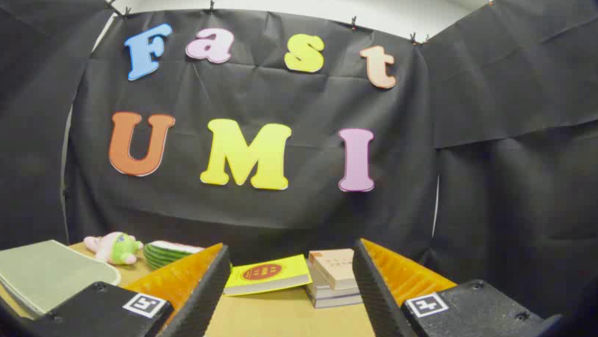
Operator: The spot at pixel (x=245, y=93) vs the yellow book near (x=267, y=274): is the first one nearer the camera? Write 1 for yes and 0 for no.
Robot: 0
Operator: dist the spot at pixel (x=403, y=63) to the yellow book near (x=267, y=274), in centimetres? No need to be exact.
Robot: Around 116 cm
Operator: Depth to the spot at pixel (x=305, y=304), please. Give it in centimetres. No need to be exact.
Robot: Around 56 cm
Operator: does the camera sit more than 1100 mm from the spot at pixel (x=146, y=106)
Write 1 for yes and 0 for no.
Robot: 0
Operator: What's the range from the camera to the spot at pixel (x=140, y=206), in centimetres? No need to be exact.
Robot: Around 80 cm
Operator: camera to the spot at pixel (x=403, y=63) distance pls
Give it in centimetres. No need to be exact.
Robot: Around 97 cm
